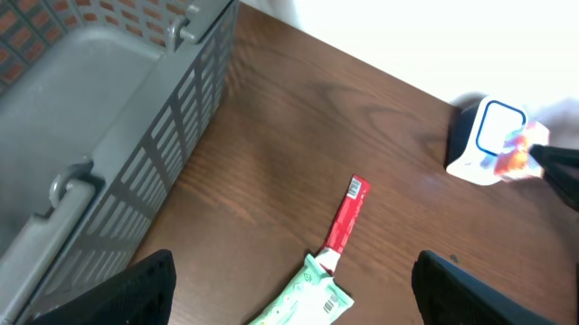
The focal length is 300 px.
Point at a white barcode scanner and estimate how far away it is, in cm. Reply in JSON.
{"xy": [491, 118], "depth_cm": 45.7}
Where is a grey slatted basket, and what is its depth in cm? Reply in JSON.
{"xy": [113, 63], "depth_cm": 42.2}
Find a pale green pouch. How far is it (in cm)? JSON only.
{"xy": [312, 301], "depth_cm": 36.7}
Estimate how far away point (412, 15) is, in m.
0.44
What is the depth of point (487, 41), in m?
0.43
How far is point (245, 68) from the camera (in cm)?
49.2
